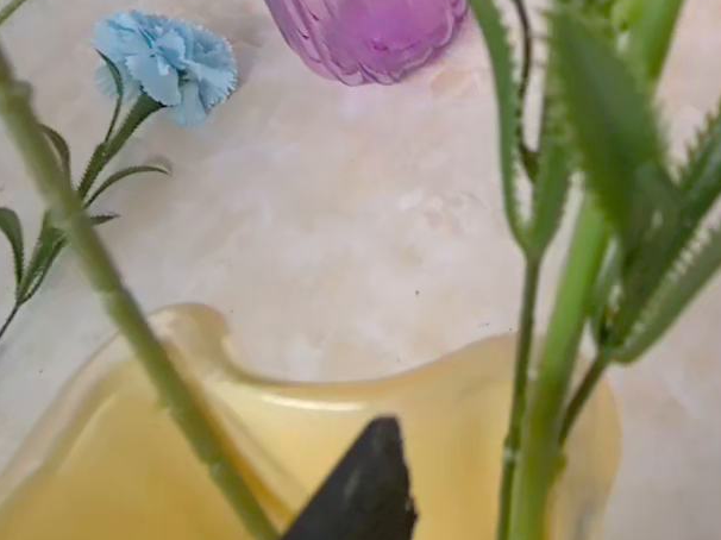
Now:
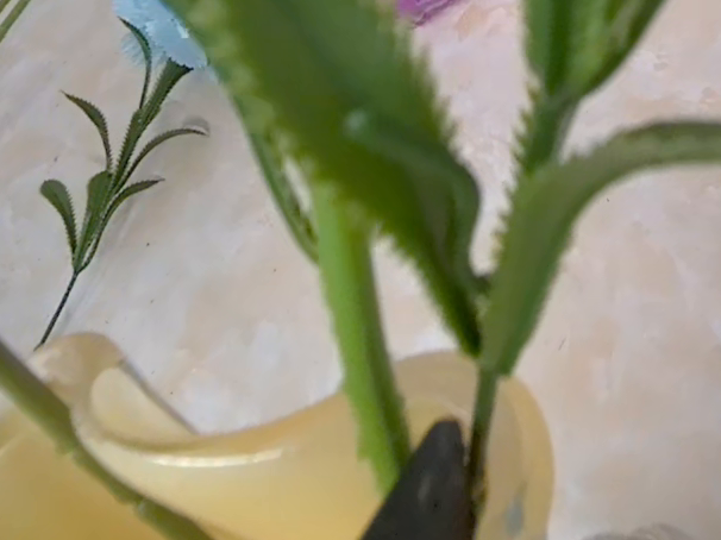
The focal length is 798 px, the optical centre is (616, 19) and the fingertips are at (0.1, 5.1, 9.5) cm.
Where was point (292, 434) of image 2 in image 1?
[397, 390]
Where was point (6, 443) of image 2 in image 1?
[115, 392]
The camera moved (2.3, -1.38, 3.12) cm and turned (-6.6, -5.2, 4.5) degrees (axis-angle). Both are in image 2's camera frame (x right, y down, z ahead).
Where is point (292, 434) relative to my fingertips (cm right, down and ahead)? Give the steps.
Match in image 1: (397, 390)
Lens distortion: small
Corrected for the turn = (397, 390) rotated by (6.6, 5.2, -4.5) degrees = (505, 290)
Shift in x = 505 - 292 = 213 px
Pixels from centre = 505 - 616 = -111 px
Depth = (focal length × move right - pixels from centre × move ahead) / shift = (798 × 2.3 - (-111) × 3.12) / 213 = (1835.4 - (-346.32)) / 213 = 2181.72 / 213 = 10.2 cm
Right of the camera ≈ -4.2 cm
Down from the camera ≈ 5.0 cm
From the fingertips = (right, down, depth) - fingertips = (-4.2, 5.0, 10.2) - (0.1, 5.1, 9.5) = (-4.3, -0.1, 0.7) cm
Would closing now pinch that exact spot? maybe
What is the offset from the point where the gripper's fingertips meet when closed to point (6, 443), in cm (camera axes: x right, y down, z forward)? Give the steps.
Match in image 1: (115, 392)
Lens distortion: small
Corrected for the turn = (115, 392) rotated by (6.6, 5.2, -4.5) degrees = (255, 302)
Shift in x = 255 - 6 = 249 px
Pixels from centre = 255 - 616 = -361 px
Depth = (focal length × move right - pixels from centre × move ahead) / shift = (798 × 2.3 - (-361) × 3.12) / 249 = (1835.4 - (-1126.32)) / 249 = 2961.72 / 249 = 11.9 cm
Right of the camera ≈ -9.1 cm
Down from the camera ≈ 5.9 cm
From the fingertips = (right, down, depth) - fingertips = (-9.1, 5.9, 11.9) - (0.1, 5.1, 9.5) = (-9.2, 0.8, 2.4) cm
Would closing now pinch that exact spot? no
